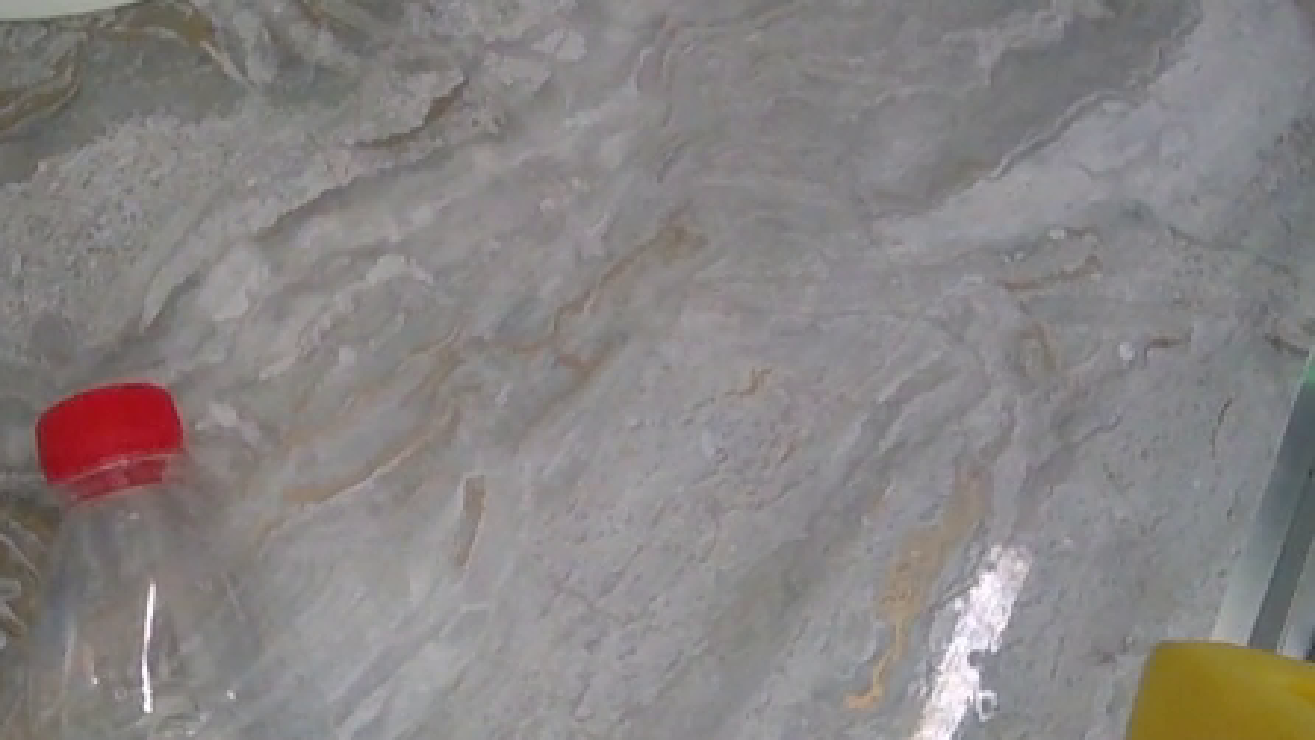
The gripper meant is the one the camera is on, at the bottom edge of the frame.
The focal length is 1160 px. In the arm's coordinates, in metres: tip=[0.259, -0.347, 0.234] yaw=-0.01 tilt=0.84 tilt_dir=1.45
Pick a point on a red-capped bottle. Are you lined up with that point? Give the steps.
Red-capped bottle: pixel (166, 714)
Spot straight below the gripper: (449, 729)
Error right in the picture ≈ -0.065 m
Error up in the picture ≈ 0.002 m
Picture right, in the arm's axes = (cos(yaw), sin(yaw)) = (cos(-0.01), sin(-0.01)) = (1.000, -0.010)
Picture up, in the arm's axes = (-sin(yaw), cos(yaw)) = (0.010, 1.000)
Move = error right · picture right + error up · picture up = -0.065 · (1.000, -0.010) + 0.002 · (0.010, 1.000) = (-0.065, 0.003) m
Goal = tip + move = (0.259, -0.347) + (-0.065, 0.003) = (0.194, -0.344) m
Distance to move = √((-0.065)² + 0.003²) = 0.065 m
Lined up (within 0.02 m)? 0.065 ≥ 0.02, so no
